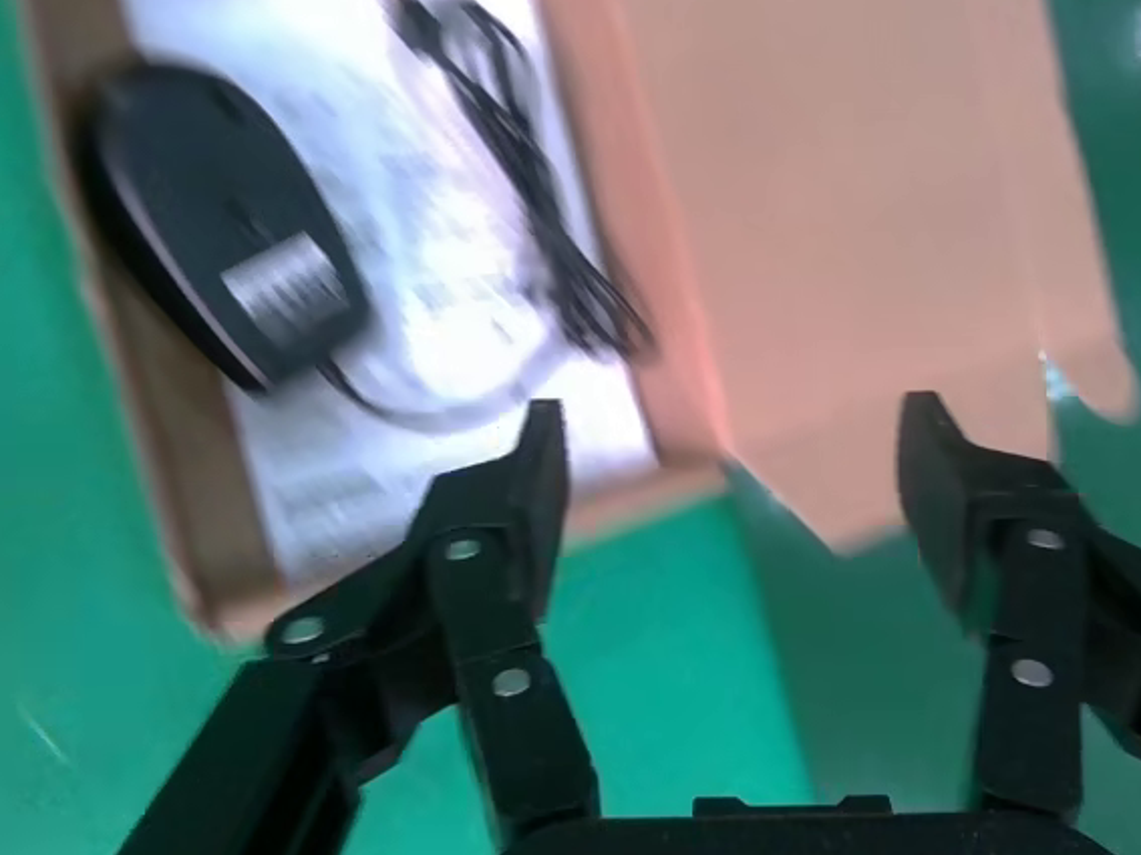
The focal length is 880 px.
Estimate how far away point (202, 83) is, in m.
0.263
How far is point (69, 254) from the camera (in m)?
0.262
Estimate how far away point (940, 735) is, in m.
0.402
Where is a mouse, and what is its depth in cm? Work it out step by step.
Location: (216, 224)
Endpoints: (110, 75), (327, 360)
Apparent size = √((327 − 110)² + (360 − 75)²) = 358 px
Physical size ≈ 10.2 cm
Depth = focal length × physical size ÷ apparent size = 880 × 10.2 ÷ 358 = 25.1 cm
